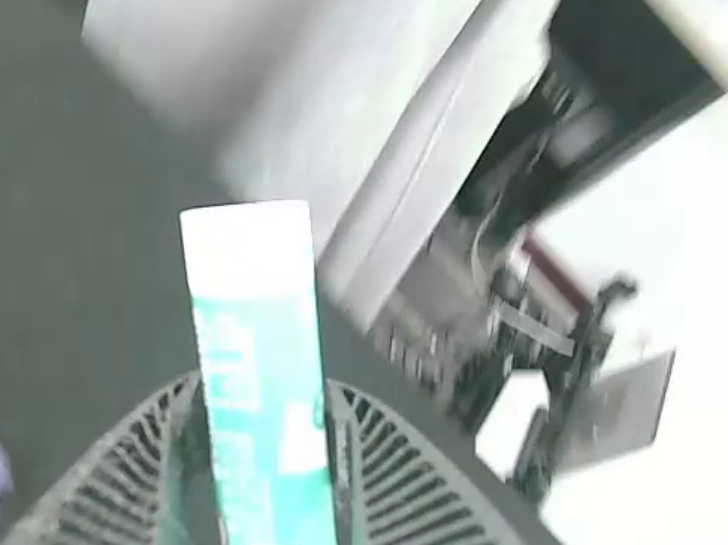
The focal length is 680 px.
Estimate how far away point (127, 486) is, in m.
0.096
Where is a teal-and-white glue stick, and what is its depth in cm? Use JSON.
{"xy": [247, 251], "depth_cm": 11.2}
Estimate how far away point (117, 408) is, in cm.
35.0
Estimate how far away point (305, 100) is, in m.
0.486
